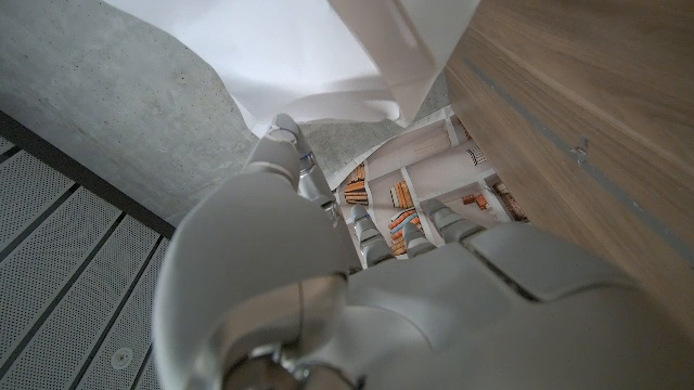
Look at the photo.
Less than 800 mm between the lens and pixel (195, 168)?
no
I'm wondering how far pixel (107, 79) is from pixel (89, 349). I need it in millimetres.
931 mm
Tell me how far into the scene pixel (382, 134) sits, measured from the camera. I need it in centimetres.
102 cm
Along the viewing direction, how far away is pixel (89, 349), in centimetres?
92 cm
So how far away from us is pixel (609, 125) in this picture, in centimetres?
27 cm
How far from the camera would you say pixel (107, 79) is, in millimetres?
852 mm
